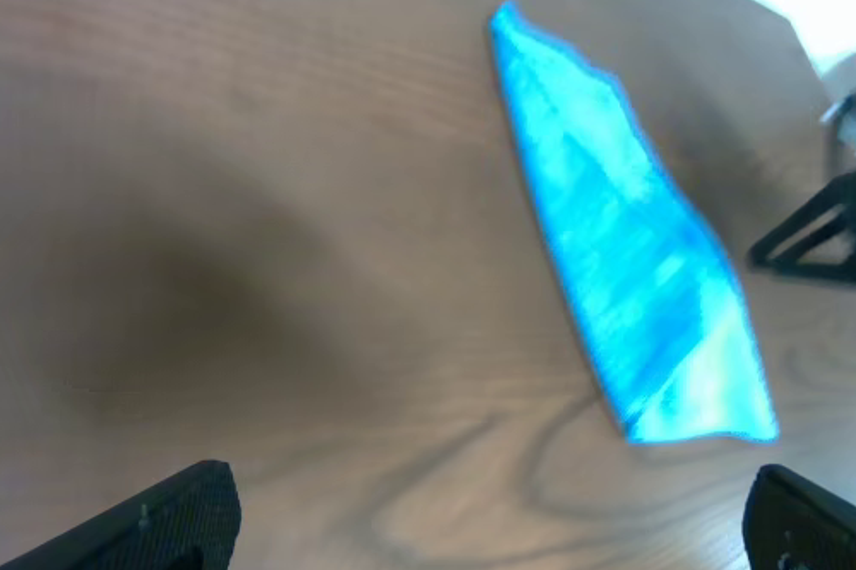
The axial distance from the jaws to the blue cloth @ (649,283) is 26.8 cm.
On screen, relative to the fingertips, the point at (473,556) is lower.
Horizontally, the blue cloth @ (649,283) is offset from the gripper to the right.
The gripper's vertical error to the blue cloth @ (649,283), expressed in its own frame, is 8.5 cm down.
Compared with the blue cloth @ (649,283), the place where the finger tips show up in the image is lower.
